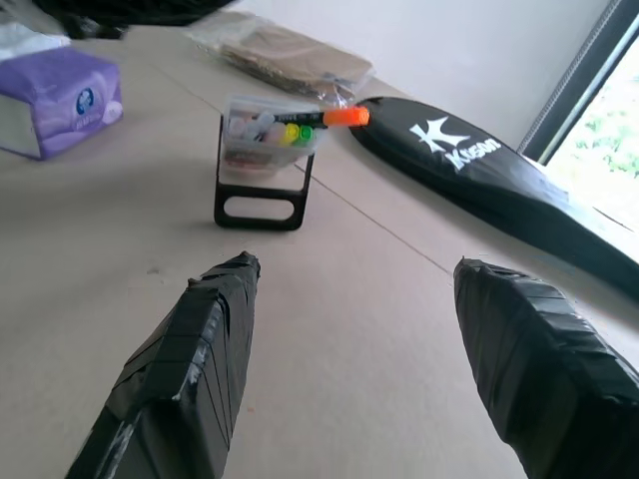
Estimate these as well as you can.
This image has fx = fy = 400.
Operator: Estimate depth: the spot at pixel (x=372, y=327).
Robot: 26.5 cm
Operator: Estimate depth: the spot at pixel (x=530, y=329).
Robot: 6.7 cm
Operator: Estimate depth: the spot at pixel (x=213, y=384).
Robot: 6.4 cm
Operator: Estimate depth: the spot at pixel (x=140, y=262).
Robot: 25.8 cm
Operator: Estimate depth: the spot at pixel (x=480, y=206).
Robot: 40.3 cm
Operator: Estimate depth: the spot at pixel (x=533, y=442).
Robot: 6.7 cm
